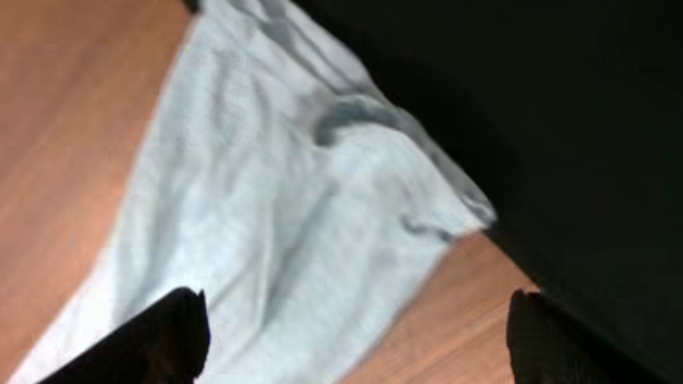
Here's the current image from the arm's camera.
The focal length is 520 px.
Compute the lateral displacement of the fabric seen at (x=300, y=205) from the center of the fingertips. Answer in cm. Return JSON. Positive means right.
Answer:
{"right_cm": -3.3}
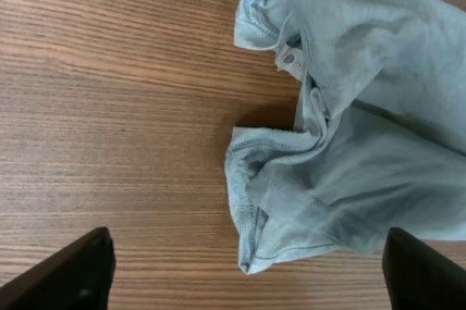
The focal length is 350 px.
Compute the lateral displacement of the fabric seen at (x=449, y=101) from the center of the fingertips. Answer in cm. Return JSON. Positive means right.
Answer:
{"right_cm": 13.9}
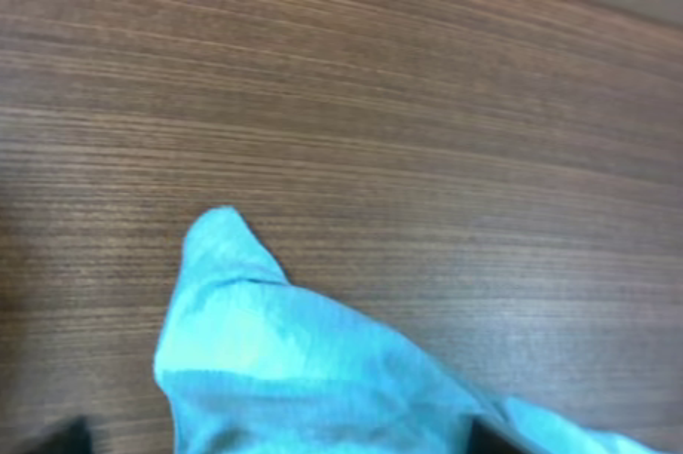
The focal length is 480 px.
Compute the lateral displacement of the fabric seen at (x=322, y=413) from the center of the fingertips. Answer in cm. Return JSON. Use signs: + is right.
Answer:
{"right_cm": 1.6}
